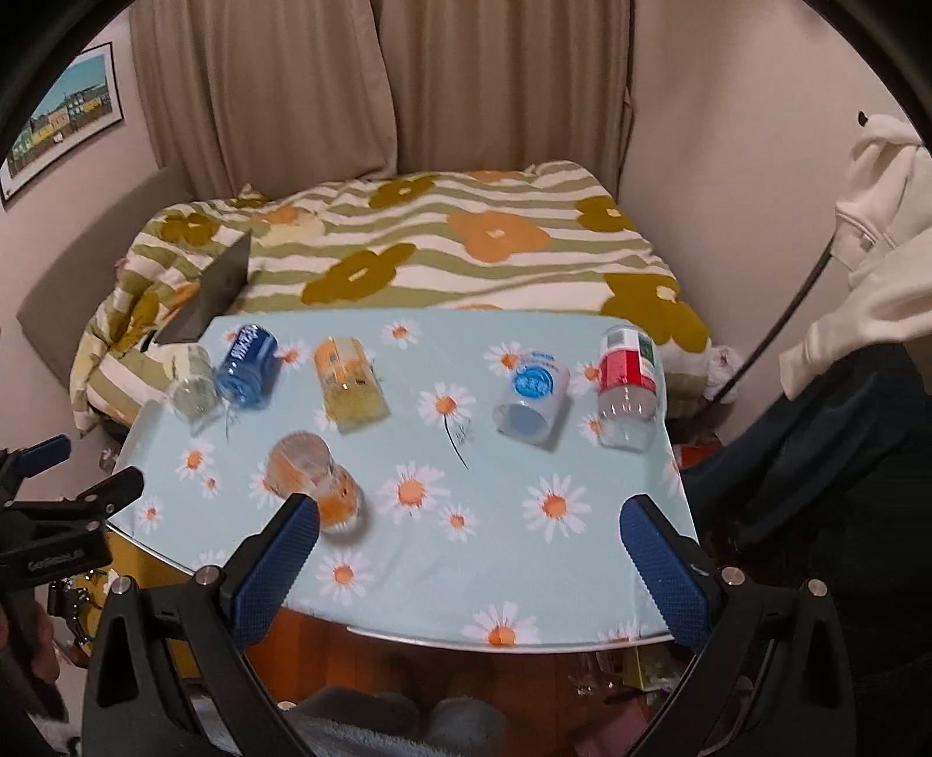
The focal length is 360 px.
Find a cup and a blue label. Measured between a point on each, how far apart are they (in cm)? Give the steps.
Cup: pixel (525, 413), depth ≈ 32.3 cm
Blue label: pixel (532, 382), depth ≈ 32.8 cm
Gap in the image plane ≈ 3.0 cm
Depth gap = 32.8 - 32.3 = 0.5 cm
Straight-line distance = √(gap in the image plane² + depth gap²) = √(3.0² + 0.5²) = 3.0 cm
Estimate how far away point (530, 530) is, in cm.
30.4
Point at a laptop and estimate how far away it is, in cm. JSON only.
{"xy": [225, 277], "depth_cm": 77.0}
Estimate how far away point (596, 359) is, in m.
0.424
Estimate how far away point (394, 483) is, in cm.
33.6
